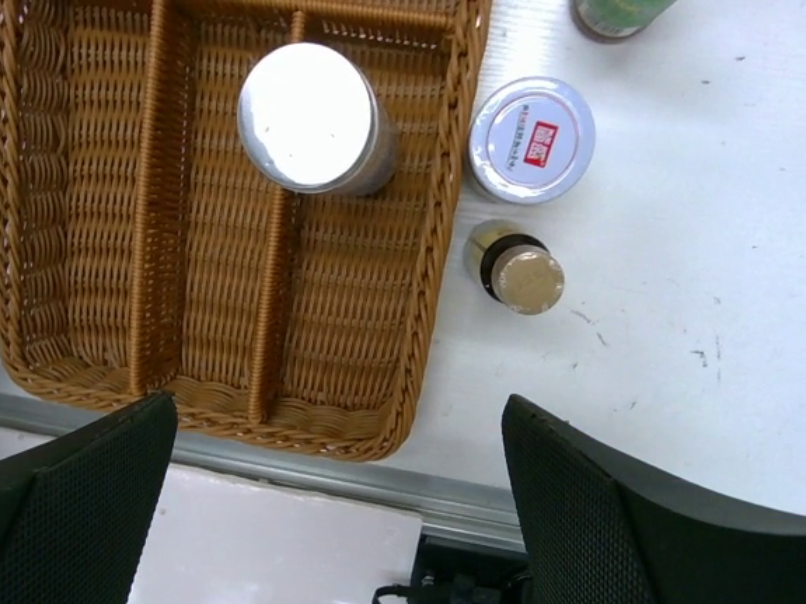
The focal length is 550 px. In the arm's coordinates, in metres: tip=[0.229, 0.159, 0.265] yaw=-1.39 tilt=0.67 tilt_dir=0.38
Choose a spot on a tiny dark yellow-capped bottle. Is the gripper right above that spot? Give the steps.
Tiny dark yellow-capped bottle: at (515, 266)
Where the gripper would land: (405, 289)
Gap right in the picture ≈ 0.057 m
Gap up in the picture ≈ 0.029 m
Picture right, in the arm's axes = (cos(yaw), sin(yaw)) = (cos(-1.39), sin(-1.39)) = (0.180, -0.984)
Picture up, in the arm's axes = (-sin(yaw), cos(yaw)) = (0.984, 0.180)
Move = gap right * picture right + gap up * picture up = 0.057 * (0.180, -0.984) + 0.029 * (0.984, 0.180) = (0.039, -0.051) m
Target = tip + move = (0.229, 0.159) + (0.039, -0.051) = (0.268, 0.108) m
Distance to move = sqrt(0.039^2 + (-0.051)^2) = 0.064 m
Lined up (within 0.02 m)? 0.064 >= 0.02, so no
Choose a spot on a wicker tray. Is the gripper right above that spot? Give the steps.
Wicker tray: at (156, 266)
Where the gripper would land: (405, 289)
Gap right in the picture ≈ -0.166 m
Gap up in the picture ≈ 0.015 m
Picture right, in the arm's axes = (cos(yaw), sin(yaw)) = (cos(-1.39), sin(-1.39)) = (0.180, -0.984)
Picture up, in the arm's axes = (-sin(yaw), cos(yaw)) = (0.984, 0.180)
Move = gap right * picture right + gap up * picture up = -0.166 * (0.180, -0.984) + 0.015 * (0.984, 0.180) = (-0.015, 0.166) m
Target = tip + move = (0.229, 0.159) + (-0.015, 0.166) = (0.214, 0.325) m
Distance to move = sqrt((-0.015)^2 + 0.166^2) = 0.167 m
Lined up (within 0.02 m)? 0.167 >= 0.02, so no
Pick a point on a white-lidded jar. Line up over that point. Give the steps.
White-lidded jar: at (533, 133)
Where the gripper would land: (405, 289)
Gap right in the picture ≈ 0.068 m
Gap up in the picture ≈ 0.091 m
Picture right, in the arm's axes = (cos(yaw), sin(yaw)) = (cos(-1.39), sin(-1.39)) = (0.180, -0.984)
Picture up, in the arm's axes = (-sin(yaw), cos(yaw)) = (0.984, 0.180)
Move = gap right * picture right + gap up * picture up = 0.068 * (0.180, -0.984) + 0.091 * (0.984, 0.180) = (0.102, -0.051) m
Target = tip + move = (0.229, 0.159) + (0.102, -0.051) = (0.331, 0.108) m
Distance to move = sqrt(0.102^2 + (-0.051)^2) = 0.114 m
Lined up before moving (within 0.02 m)? 0.114 >= 0.02, so no
